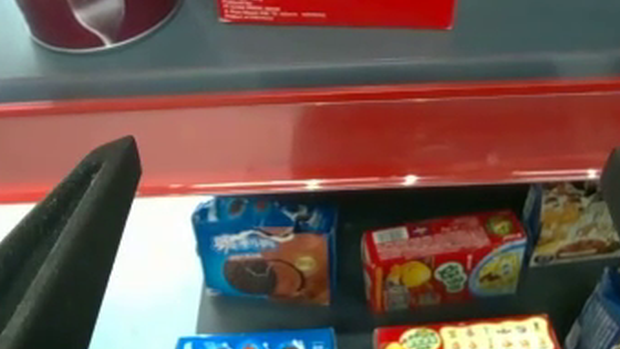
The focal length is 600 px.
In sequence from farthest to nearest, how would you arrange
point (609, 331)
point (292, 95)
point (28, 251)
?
point (609, 331) → point (292, 95) → point (28, 251)

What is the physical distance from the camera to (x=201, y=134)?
220mm

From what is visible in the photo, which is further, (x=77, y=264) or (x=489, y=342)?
(x=489, y=342)

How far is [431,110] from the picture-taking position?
214mm

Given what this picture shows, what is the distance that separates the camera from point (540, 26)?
0.228 m

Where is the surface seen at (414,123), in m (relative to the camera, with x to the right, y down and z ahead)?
(0.038, -0.018, 0.216)

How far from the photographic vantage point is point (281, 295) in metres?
0.572

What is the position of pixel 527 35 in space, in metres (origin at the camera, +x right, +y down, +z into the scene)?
(0.082, -0.052, 0.223)

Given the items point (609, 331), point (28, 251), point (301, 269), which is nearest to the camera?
point (28, 251)

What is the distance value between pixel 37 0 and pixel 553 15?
0.194 metres

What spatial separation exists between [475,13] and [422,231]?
0.317 meters

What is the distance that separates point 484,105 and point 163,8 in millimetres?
128

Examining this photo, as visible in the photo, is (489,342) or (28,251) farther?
(489,342)

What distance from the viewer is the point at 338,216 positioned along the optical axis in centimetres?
57.7

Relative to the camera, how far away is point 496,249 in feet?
1.702

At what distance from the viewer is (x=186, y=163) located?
22.5 cm

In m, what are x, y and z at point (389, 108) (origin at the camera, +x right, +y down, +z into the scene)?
(0.029, -0.023, 0.214)

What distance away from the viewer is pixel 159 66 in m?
0.221

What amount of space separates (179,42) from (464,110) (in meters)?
0.109

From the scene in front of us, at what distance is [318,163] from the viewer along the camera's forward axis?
0.223 m

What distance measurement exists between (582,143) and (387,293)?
0.345 meters

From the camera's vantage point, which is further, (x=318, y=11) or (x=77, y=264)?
(x=318, y=11)

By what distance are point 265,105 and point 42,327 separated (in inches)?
5.50
